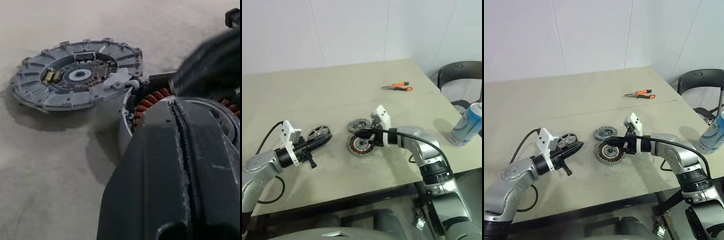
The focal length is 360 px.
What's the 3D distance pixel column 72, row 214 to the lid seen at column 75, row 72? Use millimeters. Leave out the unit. 101
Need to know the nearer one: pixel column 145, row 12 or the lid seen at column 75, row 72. lid seen at column 75, row 72
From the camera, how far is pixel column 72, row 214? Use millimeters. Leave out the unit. 191
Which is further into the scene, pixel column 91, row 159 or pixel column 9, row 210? pixel column 91, row 159
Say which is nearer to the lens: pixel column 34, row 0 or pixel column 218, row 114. pixel column 218, row 114
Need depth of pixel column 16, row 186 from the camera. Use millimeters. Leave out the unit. 198
